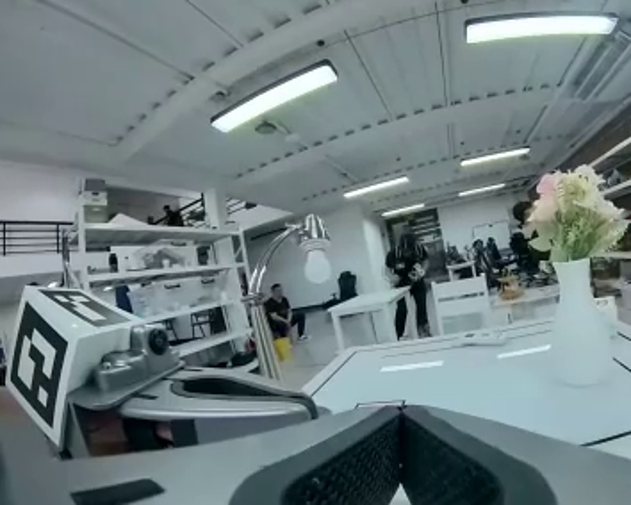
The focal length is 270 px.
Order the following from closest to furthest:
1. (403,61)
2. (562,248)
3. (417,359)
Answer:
(562,248), (417,359), (403,61)

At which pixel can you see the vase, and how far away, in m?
(583, 323), 0.255 m

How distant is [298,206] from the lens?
217.27 inches

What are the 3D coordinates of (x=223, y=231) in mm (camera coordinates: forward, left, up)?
(3606, 1187, 277)

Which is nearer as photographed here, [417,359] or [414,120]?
[417,359]

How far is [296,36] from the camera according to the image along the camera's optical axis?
1.762 m

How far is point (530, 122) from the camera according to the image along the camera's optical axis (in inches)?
124.23

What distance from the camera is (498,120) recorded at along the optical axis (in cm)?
320.8

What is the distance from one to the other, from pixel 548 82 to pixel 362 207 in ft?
12.594

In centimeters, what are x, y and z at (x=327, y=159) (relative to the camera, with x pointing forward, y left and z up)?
(431.8, -14.5, 148.5)

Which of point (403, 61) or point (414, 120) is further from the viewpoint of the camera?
point (414, 120)

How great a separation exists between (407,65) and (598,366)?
114.72 inches

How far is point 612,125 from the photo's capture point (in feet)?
6.933

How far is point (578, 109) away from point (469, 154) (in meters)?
2.142

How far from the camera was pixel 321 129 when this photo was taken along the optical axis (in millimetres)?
3466

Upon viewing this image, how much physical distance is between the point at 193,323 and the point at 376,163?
4744 millimetres

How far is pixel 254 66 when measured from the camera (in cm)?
196.2

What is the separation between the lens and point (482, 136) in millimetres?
3741
